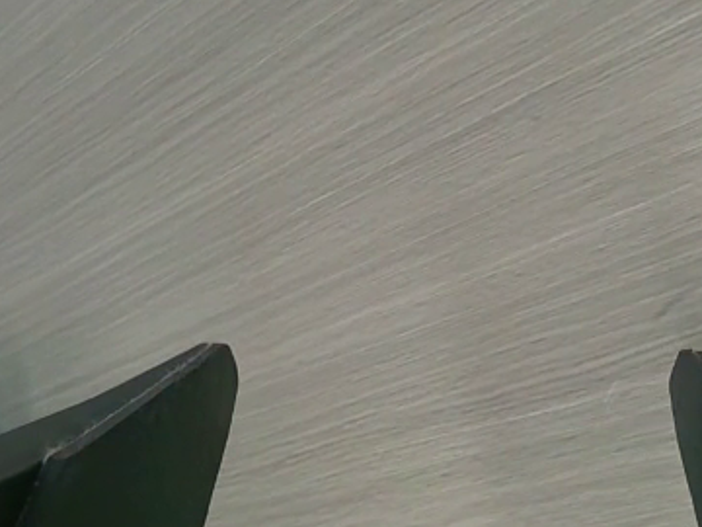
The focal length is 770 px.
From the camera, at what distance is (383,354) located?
455mm

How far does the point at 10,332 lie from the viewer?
70.0 cm

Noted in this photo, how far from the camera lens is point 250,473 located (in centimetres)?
50.9

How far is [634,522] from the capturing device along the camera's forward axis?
351mm

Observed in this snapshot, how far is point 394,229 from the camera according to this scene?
46.2cm

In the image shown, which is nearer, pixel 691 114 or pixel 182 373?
pixel 182 373

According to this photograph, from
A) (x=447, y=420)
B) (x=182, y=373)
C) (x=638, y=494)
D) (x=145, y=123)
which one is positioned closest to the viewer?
(x=182, y=373)

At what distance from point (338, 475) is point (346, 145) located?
0.672 ft

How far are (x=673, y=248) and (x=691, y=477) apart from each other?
250 millimetres

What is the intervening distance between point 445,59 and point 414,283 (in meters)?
0.14

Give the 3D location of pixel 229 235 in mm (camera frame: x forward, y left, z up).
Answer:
(549, 83, 20)

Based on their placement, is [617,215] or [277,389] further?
[277,389]

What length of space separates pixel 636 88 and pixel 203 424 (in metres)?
0.32

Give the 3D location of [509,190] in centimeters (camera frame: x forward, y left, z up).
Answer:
(41.6, -8.8, 4.1)

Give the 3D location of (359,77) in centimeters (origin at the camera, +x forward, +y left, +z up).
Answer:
(49.4, -0.7, 11.9)

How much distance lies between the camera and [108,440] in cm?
10.3

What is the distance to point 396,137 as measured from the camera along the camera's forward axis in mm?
470

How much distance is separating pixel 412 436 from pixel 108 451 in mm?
347

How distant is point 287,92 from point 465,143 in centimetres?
15.0

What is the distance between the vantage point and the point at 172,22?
622 mm

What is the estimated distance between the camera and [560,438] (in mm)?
380

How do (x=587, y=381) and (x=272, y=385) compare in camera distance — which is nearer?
(x=587, y=381)

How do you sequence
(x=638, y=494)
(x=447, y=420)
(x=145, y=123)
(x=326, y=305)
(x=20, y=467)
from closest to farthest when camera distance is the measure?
(x=20, y=467) < (x=638, y=494) < (x=447, y=420) < (x=326, y=305) < (x=145, y=123)
